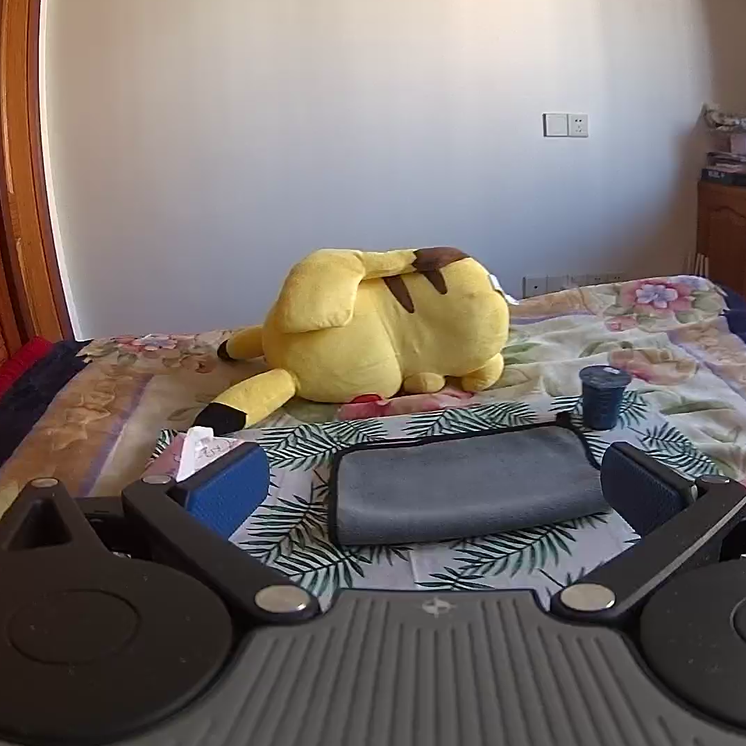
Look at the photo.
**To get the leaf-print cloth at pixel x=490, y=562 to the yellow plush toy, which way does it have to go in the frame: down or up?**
Up.

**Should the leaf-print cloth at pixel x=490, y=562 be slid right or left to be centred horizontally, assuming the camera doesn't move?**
Left.

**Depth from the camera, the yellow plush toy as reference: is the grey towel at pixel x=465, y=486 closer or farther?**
Closer.

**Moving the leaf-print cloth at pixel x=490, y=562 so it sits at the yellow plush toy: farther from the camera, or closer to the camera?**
Farther.

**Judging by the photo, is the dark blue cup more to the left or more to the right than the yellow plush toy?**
Right.

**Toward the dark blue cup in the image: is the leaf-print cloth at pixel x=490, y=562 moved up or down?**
Up.

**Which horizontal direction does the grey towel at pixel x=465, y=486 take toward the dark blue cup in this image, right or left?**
Right.

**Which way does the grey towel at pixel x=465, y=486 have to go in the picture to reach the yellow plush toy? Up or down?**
Up.

